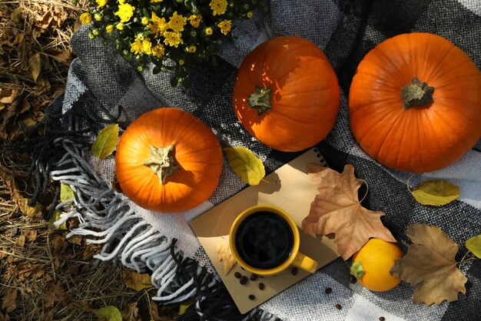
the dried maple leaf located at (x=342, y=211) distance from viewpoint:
108.8cm
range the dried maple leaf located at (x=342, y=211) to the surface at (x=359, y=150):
9.0cm
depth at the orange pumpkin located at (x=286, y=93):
102.5cm
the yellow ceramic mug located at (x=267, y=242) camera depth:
107.2cm
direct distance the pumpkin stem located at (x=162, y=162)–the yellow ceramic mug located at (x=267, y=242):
19.0cm
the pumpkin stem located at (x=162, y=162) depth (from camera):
100.8cm
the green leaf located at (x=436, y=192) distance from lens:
107.6cm
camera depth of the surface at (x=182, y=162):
103.3cm
